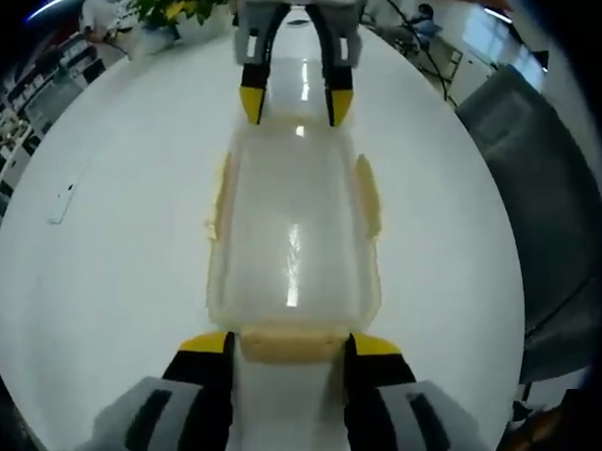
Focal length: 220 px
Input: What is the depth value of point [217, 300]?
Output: Approximately 12.6 cm
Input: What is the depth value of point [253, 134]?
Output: Approximately 19.4 cm
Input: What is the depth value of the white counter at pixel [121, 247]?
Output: Approximately 13.8 cm
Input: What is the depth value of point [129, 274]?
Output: Approximately 12.9 cm
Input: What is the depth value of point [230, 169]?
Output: Approximately 17.3 cm
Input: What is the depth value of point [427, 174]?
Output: Approximately 18.7 cm
